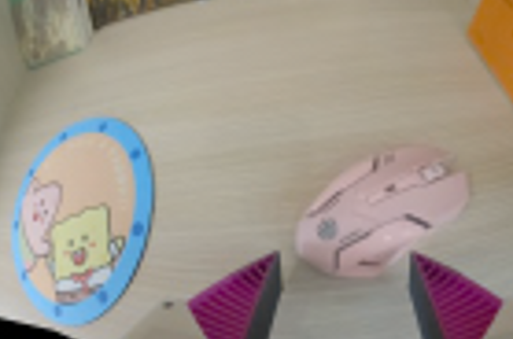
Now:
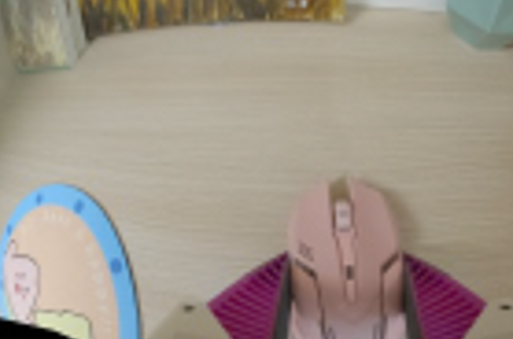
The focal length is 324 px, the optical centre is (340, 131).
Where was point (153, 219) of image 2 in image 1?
[167, 116]
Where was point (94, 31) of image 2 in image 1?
[100, 20]
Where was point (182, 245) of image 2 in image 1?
[191, 125]
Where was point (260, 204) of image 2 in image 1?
[248, 89]
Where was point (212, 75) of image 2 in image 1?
[203, 28]
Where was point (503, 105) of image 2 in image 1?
[425, 16]
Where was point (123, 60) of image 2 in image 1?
[130, 34]
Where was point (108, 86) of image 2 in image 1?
[120, 51]
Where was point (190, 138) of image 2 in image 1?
[192, 64]
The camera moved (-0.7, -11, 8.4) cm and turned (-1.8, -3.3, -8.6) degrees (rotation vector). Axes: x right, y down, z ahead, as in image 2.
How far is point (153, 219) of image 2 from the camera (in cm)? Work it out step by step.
Match in image 1: (167, 116)
Lens distortion: too large to triangulate
Depth ≈ 20.0 cm
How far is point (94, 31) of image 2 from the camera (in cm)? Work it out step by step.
Match in image 1: (100, 20)
Lens distortion: too large to triangulate
Depth ≈ 30.9 cm
